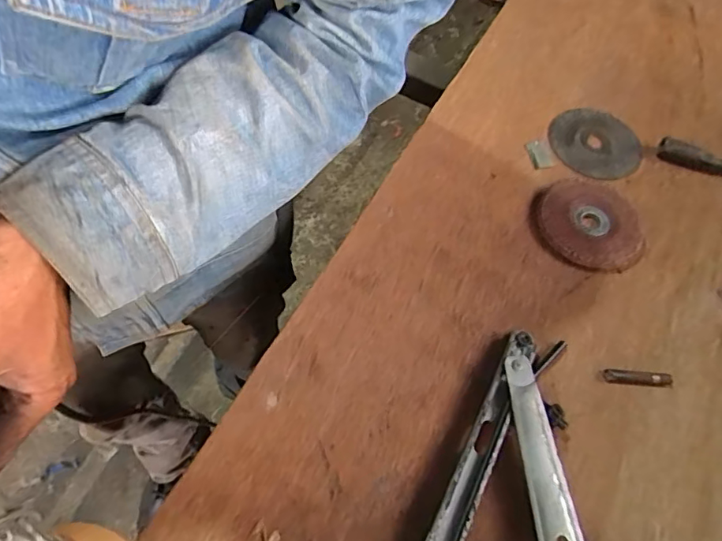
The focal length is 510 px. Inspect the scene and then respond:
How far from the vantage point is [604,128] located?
0.483 meters

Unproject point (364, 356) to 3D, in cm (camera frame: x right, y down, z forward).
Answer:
(0.3, 6.1, 36.5)

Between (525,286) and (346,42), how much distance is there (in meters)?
0.226

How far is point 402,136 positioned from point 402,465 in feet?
4.868

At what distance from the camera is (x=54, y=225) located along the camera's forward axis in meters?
0.241

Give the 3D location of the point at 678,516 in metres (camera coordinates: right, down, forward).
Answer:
(0.200, 0.154, 0.326)

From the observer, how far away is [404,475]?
33.1 centimetres

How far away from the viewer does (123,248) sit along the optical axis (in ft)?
0.861

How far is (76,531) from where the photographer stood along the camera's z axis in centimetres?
27.7

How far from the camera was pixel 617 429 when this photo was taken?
1.133 feet

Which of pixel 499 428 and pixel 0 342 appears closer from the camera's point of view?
pixel 0 342

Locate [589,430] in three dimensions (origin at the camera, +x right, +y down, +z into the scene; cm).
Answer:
(15.3, 10.6, 34.4)

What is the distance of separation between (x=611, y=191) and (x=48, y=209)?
0.422 metres

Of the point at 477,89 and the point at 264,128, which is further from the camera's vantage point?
the point at 477,89

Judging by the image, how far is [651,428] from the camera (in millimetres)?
347

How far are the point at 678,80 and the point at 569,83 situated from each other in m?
0.137

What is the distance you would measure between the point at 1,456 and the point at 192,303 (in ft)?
0.689

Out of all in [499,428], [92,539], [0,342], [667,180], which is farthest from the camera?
[667,180]

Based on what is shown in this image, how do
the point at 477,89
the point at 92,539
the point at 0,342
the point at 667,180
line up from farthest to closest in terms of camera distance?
the point at 477,89 > the point at 667,180 > the point at 92,539 > the point at 0,342

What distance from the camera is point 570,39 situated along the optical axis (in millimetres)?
534

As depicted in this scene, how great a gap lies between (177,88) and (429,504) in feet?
0.955

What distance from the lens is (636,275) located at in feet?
1.350

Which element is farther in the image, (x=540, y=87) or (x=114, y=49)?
(x=540, y=87)
